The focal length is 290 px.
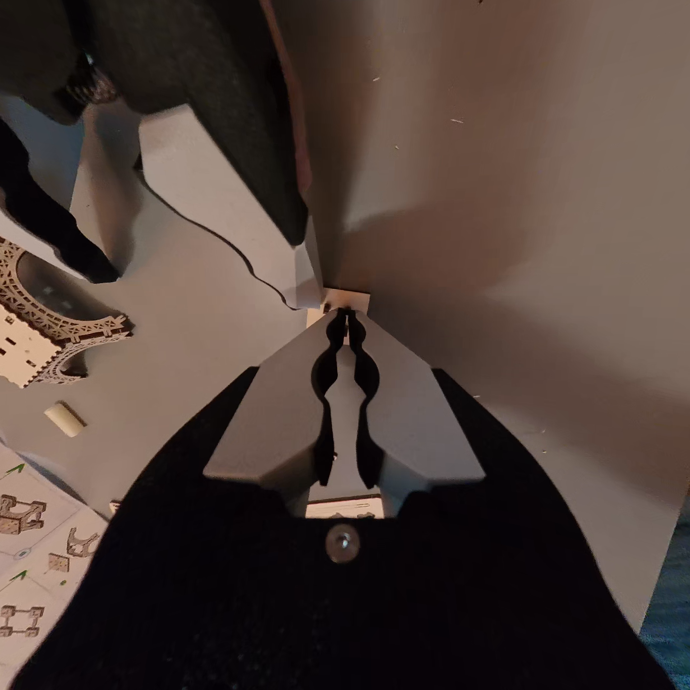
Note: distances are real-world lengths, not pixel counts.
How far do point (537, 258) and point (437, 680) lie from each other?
152 mm

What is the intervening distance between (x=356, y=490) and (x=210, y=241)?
0.679 ft

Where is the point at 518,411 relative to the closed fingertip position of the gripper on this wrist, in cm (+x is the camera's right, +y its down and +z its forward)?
(11.0, 5.6, 3.0)

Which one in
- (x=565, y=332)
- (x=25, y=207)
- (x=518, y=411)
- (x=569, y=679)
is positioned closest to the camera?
(x=569, y=679)

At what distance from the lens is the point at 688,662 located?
7.106 ft

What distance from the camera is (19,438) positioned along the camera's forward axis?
23.2cm

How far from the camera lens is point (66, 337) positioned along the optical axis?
0.151 meters

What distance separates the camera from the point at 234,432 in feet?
0.244

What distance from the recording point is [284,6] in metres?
0.101

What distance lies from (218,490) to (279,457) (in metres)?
0.014

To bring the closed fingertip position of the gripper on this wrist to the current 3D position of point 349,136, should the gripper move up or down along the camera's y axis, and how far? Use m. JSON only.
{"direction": "up", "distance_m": 0.071}

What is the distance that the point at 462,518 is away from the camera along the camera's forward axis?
0.187 feet

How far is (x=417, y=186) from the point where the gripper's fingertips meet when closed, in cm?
6.8

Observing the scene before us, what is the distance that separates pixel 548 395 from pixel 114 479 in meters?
0.344

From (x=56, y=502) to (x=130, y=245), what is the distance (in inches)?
10.39

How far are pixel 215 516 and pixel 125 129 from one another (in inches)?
6.16

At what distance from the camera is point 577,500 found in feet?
0.726

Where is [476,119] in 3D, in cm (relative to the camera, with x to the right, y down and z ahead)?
(5.1, -8.8, 11.3)

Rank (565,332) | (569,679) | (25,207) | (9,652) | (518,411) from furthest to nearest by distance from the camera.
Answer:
(9,652), (518,411), (565,332), (25,207), (569,679)

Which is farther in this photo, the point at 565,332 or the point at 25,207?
the point at 565,332

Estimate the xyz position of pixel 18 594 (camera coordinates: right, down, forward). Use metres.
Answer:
(-0.278, 0.212, 0.246)

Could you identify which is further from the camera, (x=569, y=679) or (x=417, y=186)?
(x=417, y=186)

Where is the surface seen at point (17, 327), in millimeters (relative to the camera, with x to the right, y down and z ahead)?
(-159, -8, 140)

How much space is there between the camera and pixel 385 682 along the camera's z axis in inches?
1.45

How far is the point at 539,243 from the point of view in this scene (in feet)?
0.437

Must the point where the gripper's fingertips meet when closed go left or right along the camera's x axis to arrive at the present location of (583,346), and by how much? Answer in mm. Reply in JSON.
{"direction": "right", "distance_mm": 130}
